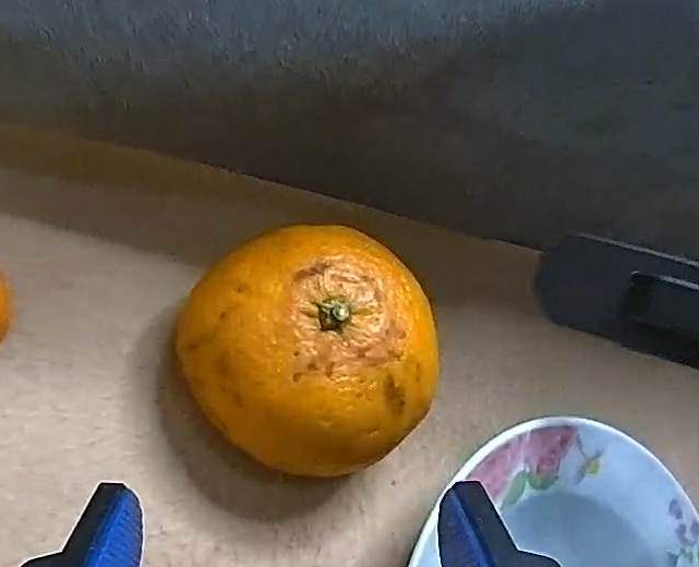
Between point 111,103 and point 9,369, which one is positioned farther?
point 111,103

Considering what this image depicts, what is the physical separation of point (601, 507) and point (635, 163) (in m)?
0.137

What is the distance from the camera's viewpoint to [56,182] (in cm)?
19.8

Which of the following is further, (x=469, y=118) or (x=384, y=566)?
(x=469, y=118)

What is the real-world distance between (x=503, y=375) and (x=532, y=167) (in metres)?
0.083

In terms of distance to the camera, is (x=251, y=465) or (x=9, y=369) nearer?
(x=9, y=369)

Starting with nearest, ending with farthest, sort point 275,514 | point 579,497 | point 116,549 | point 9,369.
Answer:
point 116,549
point 9,369
point 275,514
point 579,497

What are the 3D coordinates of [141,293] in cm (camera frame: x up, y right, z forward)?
(-0.3, -6.3, 19.8)

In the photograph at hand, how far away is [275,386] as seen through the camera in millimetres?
168

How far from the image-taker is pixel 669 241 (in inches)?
12.12

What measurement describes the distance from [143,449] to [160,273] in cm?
5.7

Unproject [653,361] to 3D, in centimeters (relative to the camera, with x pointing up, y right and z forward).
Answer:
(-3.9, 16.3, 33.2)

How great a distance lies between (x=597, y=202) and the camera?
0.896 ft

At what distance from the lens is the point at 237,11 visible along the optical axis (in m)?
0.171

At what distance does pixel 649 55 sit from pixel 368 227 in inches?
4.88

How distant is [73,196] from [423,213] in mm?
137

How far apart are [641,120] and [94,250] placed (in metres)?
0.197

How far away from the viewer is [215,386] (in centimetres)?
17.1

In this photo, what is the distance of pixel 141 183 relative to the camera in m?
0.215

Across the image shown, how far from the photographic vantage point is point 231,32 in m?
0.175

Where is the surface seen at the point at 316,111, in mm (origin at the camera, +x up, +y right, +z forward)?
(54, -10, 209)

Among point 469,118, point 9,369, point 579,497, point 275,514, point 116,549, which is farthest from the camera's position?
point 579,497

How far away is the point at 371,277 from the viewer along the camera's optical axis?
0.185 metres
